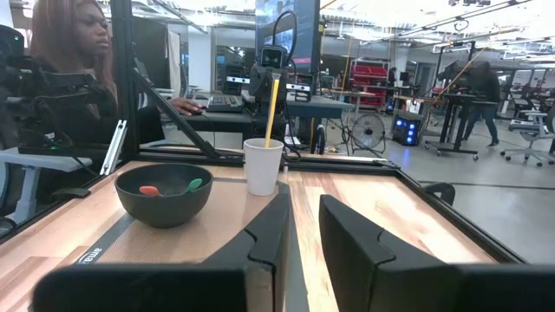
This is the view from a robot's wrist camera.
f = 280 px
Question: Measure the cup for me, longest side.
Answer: 12.7 centimeters

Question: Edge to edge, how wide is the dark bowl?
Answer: 12.7 centimeters

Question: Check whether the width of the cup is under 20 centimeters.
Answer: yes

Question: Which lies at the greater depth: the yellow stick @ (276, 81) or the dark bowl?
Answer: the yellow stick

